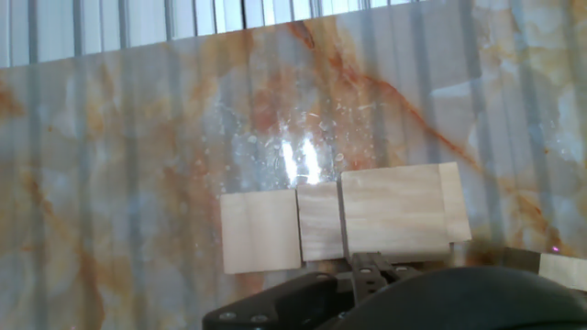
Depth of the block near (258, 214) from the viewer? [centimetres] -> 31 cm
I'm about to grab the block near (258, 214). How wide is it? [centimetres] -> 6 cm
